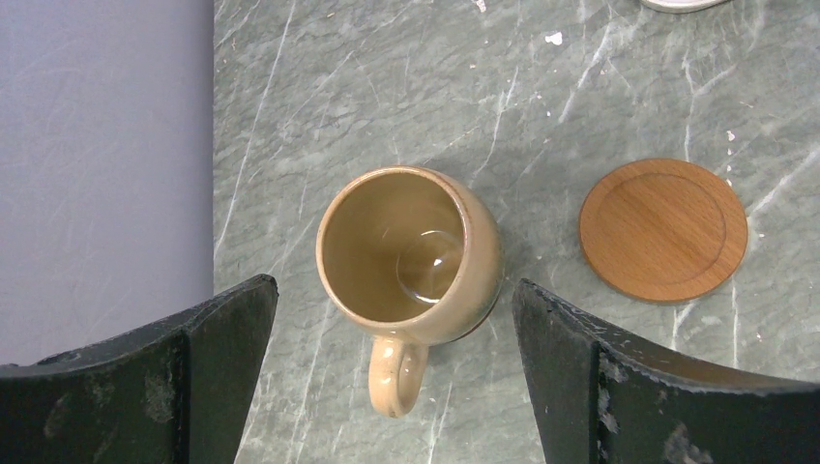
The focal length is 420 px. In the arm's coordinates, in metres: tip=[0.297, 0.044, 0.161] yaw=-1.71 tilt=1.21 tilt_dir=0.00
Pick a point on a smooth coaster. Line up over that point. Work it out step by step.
Smooth coaster: at (663, 230)
Where the gripper would land: (435, 303)
Gap right in the image ~ 0.119 m
Gap up in the image ~ 0.050 m
Image right, in the arm's axes = (cos(yaw), sin(yaw)) = (cos(-1.71), sin(-1.71)) = (-0.139, -0.990)
Image up, in the arm's axes = (-sin(yaw), cos(yaw)) = (0.990, -0.139)
Move = gap right * image right + gap up * image up = 0.119 * (-0.139, -0.990) + 0.050 * (0.990, -0.139) = (0.033, -0.125) m
New position = tip + move = (0.297, 0.044) + (0.033, -0.125) = (0.330, -0.081) m
Length of the move = sqrt(0.033**2 + (-0.125)**2) = 0.129 m
Lined up before the move (within 0.02 m)? 0.129 >= 0.02, so no
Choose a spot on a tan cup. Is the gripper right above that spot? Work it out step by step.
Tan cup: at (406, 246)
Where the gripper would land: (435, 303)
Gap right in the image ~ -0.040 m
Gap up in the image ~ 0.049 m
Image right, in the arm's axes = (cos(yaw), sin(yaw)) = (cos(-1.71), sin(-1.71)) = (-0.139, -0.990)
Image up, in the arm's axes = (-sin(yaw), cos(yaw)) = (0.990, -0.139)
Move = gap right * image right + gap up * image up = -0.040 * (-0.139, -0.990) + 0.049 * (0.990, -0.139) = (0.054, 0.033) m
New position = tip + move = (0.297, 0.044) + (0.054, 0.033) = (0.351, 0.077) m
Length of the move = sqrt(0.054**2 + 0.033**2) = 0.063 m
Lined up (within 0.02 m)? 0.063 >= 0.02, so no
